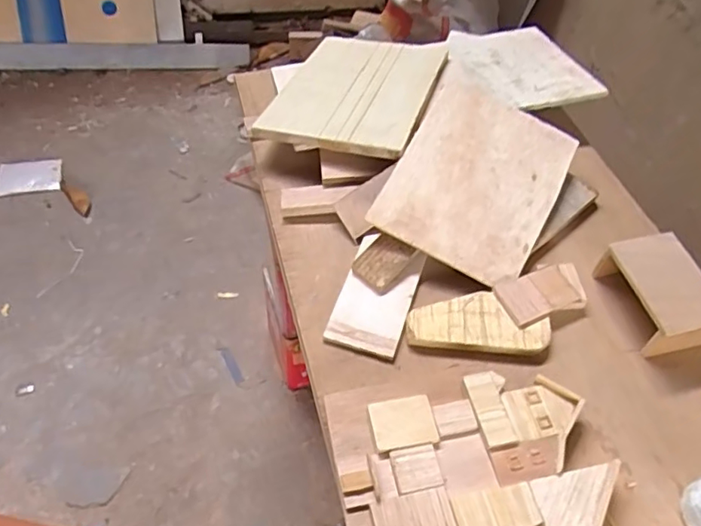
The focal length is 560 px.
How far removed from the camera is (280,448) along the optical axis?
4.456ft

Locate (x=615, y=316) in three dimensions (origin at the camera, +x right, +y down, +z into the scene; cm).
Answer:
(33.3, 6.7, 70.3)

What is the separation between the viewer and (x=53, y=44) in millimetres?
2038

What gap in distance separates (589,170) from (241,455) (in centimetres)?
101.5

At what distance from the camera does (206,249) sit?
1734mm

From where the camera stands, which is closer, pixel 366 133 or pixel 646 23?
pixel 366 133

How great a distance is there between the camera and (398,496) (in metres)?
0.545

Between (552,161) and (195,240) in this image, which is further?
(195,240)

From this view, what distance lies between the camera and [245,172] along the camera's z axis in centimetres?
184.6

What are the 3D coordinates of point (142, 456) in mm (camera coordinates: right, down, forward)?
(-504, 467, 1353)

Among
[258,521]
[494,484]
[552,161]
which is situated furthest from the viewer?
[258,521]

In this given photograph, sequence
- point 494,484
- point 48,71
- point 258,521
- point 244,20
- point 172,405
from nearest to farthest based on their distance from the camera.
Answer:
point 494,484 → point 258,521 → point 172,405 → point 48,71 → point 244,20

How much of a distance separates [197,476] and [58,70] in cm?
163.6

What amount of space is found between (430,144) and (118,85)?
5.746 ft

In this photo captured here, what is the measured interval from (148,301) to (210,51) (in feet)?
3.701

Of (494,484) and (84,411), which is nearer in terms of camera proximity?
(494,484)

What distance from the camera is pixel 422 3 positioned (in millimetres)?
1388

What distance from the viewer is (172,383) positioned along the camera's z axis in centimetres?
145.0

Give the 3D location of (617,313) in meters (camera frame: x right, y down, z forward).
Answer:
(0.336, 0.064, 0.704)

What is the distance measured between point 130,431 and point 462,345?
40.99 inches

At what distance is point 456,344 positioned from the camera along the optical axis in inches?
25.94

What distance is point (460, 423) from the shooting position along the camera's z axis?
1.949ft

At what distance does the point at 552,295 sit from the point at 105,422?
1160 mm
